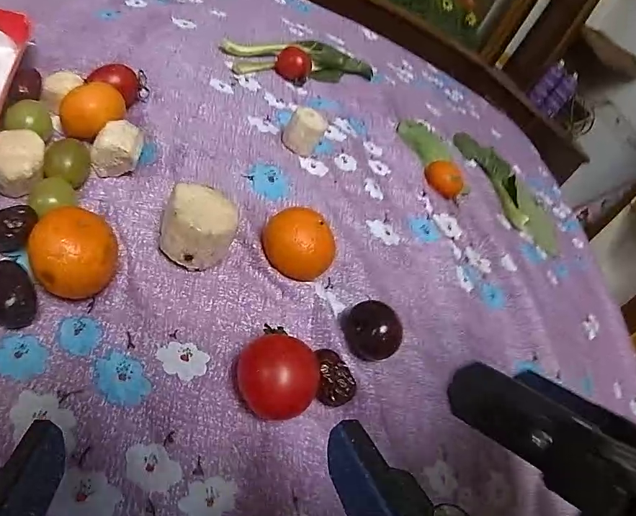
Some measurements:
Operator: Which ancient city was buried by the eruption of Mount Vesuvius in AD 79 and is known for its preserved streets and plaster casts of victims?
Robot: Pompeii
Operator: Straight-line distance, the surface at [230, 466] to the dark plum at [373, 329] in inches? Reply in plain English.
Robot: A straight line from the surface at [230, 466] to the dark plum at [373, 329] would be 4 inches long.
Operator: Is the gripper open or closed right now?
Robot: It is open
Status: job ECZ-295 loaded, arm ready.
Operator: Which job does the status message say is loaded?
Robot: The loaded job is ECZ-295.
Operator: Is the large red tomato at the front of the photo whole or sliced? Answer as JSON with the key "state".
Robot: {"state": "whole"}
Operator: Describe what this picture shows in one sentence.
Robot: A black gripper reaches over a purple flowered cloth scattered with tomatoes, small orange fruits, green grapes, dark fruits, pale chunks and leafy greens.
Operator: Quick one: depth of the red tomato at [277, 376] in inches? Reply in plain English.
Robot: The red tomato at [277, 376] is at a depth of 6 inches.
